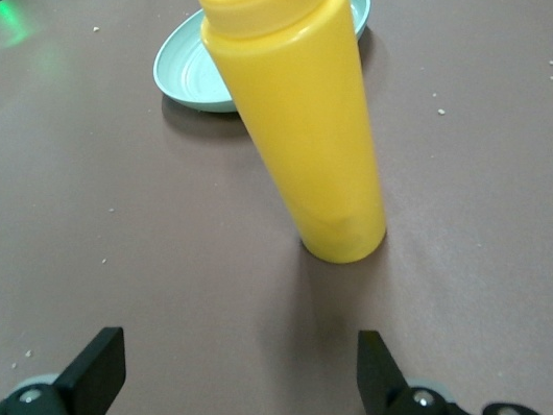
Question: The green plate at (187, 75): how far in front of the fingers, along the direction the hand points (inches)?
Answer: 9.1 in

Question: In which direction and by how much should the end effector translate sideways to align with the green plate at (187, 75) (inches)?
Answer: 2.6 in to the left

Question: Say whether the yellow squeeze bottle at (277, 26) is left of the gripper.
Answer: No

